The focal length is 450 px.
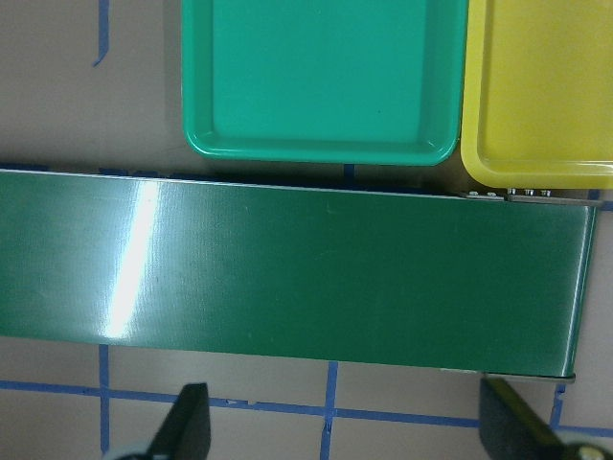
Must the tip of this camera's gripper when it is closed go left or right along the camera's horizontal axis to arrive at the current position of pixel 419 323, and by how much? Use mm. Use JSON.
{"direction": "right", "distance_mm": 84}

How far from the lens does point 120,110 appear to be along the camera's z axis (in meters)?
0.435

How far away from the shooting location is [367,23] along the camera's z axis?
409 millimetres

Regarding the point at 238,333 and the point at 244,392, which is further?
the point at 244,392

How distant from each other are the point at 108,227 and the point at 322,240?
184 millimetres

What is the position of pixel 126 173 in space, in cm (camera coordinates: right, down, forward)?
(-18.1, -5.6, 44.5)

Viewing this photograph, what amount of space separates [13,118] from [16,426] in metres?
0.340

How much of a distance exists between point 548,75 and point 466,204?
0.158 metres

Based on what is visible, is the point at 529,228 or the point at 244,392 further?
the point at 244,392

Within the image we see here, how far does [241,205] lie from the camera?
14.79 inches

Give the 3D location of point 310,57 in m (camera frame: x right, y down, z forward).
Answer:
(0.002, -0.161, 0.416)

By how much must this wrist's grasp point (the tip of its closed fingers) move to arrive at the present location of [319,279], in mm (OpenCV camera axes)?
(-2, -15, 223)

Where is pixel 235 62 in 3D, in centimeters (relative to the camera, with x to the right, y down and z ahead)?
(-6.9, -15.8, 42.0)

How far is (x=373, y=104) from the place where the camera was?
1.379 ft

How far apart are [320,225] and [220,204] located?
0.282 feet

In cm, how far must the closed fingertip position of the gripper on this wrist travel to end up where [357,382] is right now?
32.8

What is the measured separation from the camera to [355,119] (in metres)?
0.423

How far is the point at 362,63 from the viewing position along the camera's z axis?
0.415 m

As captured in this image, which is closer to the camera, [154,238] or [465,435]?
[154,238]

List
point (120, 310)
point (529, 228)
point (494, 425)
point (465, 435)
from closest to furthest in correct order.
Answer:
point (494, 425) < point (529, 228) < point (120, 310) < point (465, 435)

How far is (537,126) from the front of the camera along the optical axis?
41.7 centimetres

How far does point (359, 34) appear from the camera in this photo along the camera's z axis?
410 mm

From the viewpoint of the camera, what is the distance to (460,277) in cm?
37.7

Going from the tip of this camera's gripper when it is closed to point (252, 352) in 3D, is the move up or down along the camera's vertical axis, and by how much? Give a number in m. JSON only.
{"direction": "down", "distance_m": 0.050}

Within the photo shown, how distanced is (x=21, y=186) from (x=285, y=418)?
1.119 feet

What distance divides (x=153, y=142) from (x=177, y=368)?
238 millimetres

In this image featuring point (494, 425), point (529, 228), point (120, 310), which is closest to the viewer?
point (494, 425)
